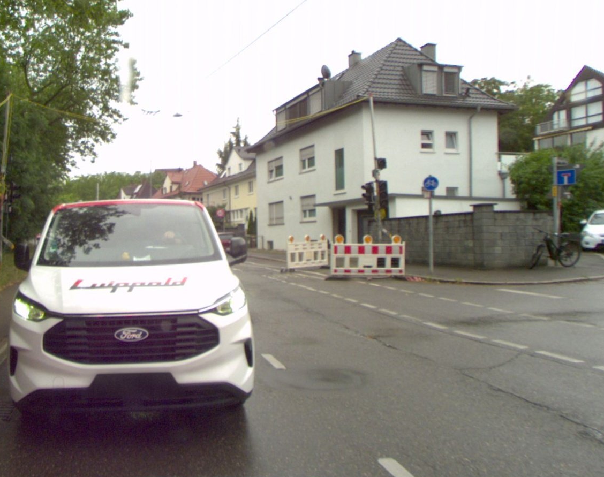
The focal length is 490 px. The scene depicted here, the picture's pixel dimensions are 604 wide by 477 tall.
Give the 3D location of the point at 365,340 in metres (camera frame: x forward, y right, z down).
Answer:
(8.05, 0.83, 1.55)

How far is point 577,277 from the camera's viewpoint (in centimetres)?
1589

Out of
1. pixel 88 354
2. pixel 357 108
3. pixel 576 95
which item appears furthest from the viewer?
pixel 576 95

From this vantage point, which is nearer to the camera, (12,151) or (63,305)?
(63,305)

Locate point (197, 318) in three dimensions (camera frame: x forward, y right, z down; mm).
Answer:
(3470, -767, 581)

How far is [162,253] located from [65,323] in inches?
62.6

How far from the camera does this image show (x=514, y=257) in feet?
55.3

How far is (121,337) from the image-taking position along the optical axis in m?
3.13

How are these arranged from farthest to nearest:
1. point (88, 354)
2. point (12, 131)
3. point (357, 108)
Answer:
point (357, 108) > point (12, 131) > point (88, 354)

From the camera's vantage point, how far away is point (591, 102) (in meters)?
64.1

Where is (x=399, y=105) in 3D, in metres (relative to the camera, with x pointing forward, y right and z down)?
(26.23, 4.20, -6.44)

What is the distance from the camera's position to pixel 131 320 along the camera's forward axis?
3.25 metres

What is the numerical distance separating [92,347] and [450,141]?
2736cm

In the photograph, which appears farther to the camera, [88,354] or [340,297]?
[340,297]

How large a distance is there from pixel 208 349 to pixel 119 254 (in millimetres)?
2404

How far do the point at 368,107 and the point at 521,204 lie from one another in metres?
7.88

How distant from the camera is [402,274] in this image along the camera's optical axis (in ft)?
51.9

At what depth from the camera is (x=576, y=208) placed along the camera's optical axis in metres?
25.2

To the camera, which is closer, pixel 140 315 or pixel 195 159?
pixel 140 315

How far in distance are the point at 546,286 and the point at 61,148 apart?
24.8 metres

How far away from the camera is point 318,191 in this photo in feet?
96.5

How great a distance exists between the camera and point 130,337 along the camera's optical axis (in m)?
3.16

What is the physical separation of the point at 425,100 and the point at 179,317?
25.4 m
